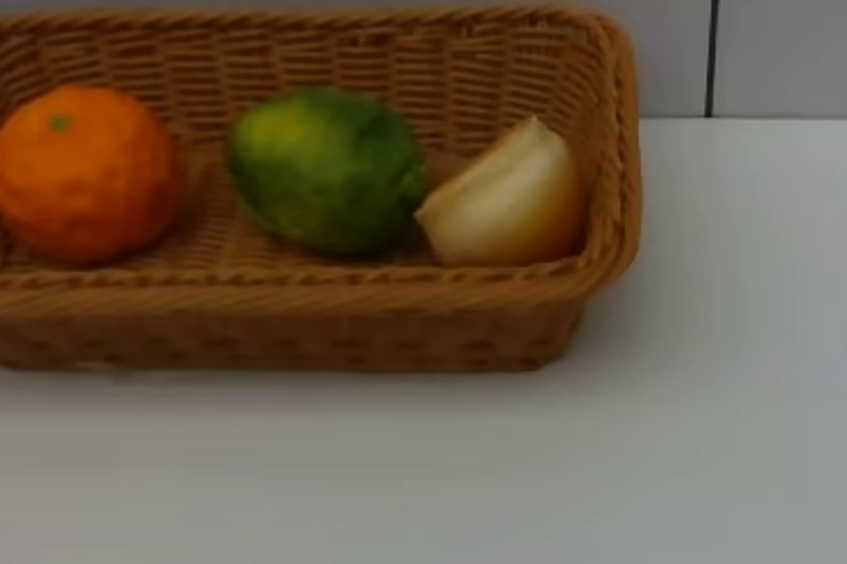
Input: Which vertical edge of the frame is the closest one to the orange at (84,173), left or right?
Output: Left
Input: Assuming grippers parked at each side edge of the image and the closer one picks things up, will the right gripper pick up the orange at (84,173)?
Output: No
